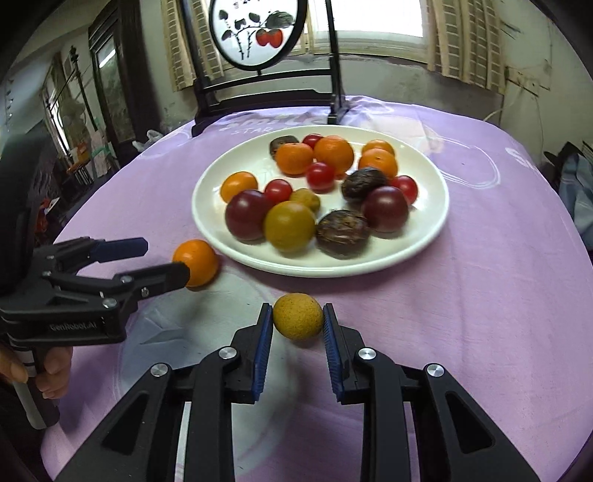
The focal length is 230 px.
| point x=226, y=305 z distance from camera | 6 inches |
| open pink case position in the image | not in this picture |
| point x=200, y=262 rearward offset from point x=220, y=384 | 4 inches |
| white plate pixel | x=427, y=229 |
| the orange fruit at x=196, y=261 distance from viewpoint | 6 inches |
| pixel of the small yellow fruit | x=298, y=315 |
